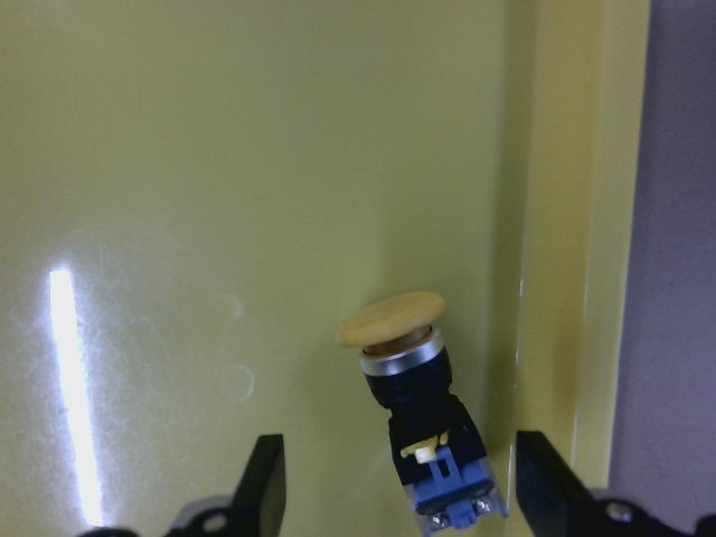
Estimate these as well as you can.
Input: Depth estimate for point 208,321, please.
Output: Maybe 196 millimetres.
Input: How far does point 77,198 lie from the point of view of this shot?
Output: Somewhere near 190 millimetres.
Input: Find the real distance, not the image one, between point 208,321 and point 517,388.
Output: I get 120 millimetres.
Input: Point 22,86 is how far from the camera?
Output: That's 185 millimetres.
Input: Is it point 517,388 or point 460,426 that's closer to the camera?
Output: Should be point 460,426.
